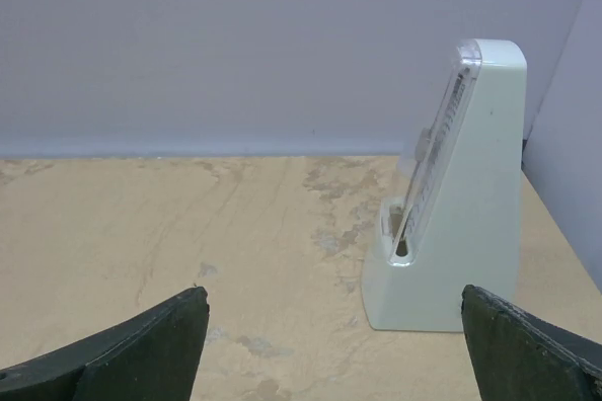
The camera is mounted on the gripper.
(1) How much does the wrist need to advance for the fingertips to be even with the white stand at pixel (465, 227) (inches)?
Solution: 5 in
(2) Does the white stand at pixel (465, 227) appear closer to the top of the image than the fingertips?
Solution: yes
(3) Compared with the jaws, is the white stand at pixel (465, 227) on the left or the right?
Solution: right
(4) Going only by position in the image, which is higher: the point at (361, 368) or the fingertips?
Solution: the fingertips
